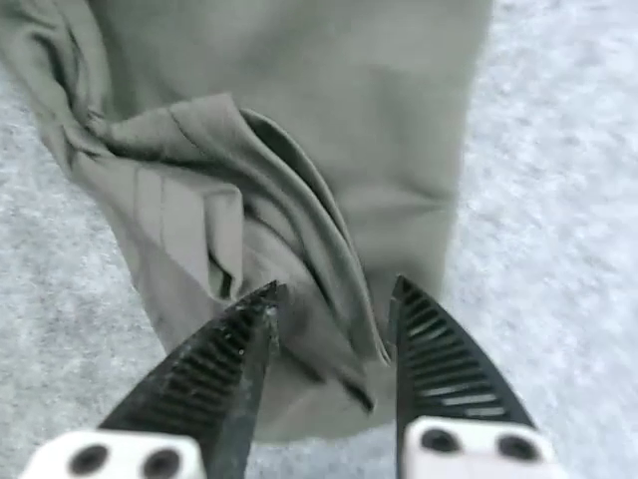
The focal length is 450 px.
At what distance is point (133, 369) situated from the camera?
0.200m

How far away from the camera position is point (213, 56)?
0.138 m

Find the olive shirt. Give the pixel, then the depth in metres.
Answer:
(260, 191), 0.156 metres

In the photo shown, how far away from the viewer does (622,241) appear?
0.615 ft

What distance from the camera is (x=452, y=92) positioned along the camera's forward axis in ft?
0.475

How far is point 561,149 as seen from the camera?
16.6 cm

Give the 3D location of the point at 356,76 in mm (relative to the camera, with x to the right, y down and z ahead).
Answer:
(13, -49, 142)

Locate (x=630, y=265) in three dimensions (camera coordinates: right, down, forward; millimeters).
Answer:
(136, 14, 194)

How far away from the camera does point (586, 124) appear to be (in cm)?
16.3

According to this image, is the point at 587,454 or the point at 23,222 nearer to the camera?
the point at 23,222

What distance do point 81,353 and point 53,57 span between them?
4.74 inches

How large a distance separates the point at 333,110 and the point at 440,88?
0.034m

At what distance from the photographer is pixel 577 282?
0.643 ft

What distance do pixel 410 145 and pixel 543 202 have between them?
0.066 m

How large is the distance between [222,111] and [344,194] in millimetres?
48

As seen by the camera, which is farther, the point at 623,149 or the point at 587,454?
the point at 587,454

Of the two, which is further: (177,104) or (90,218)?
(90,218)

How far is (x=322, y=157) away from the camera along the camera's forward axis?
0.151 m
